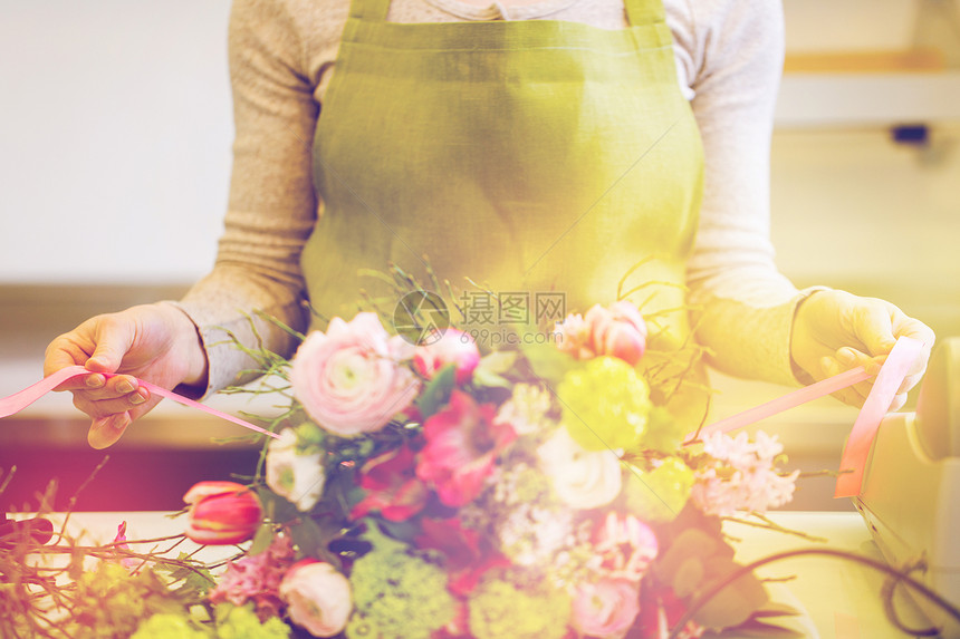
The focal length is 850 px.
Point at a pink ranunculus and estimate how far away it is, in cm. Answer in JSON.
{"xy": [353, 376], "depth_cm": 51.6}
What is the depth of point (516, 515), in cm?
52.3
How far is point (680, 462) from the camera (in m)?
0.56
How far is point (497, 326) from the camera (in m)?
0.56
